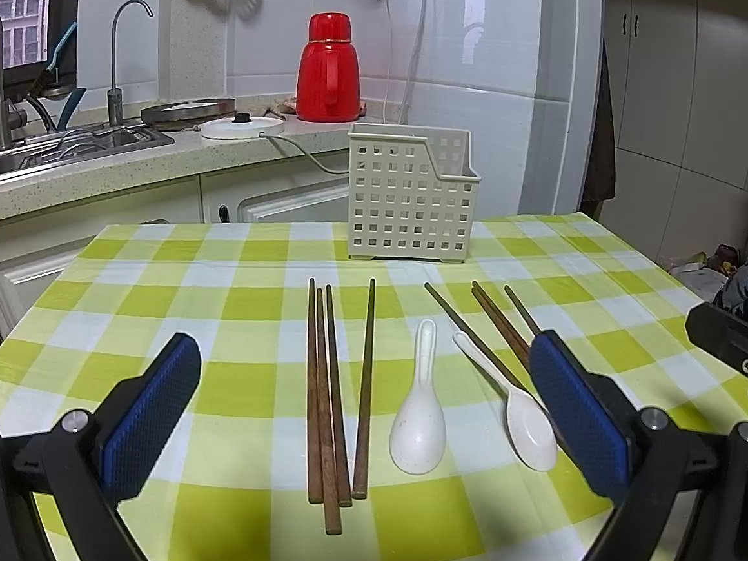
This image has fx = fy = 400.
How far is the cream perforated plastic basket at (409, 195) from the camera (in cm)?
44.4
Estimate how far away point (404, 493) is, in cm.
19.2
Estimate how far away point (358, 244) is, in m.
0.458
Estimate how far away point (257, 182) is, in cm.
68.3
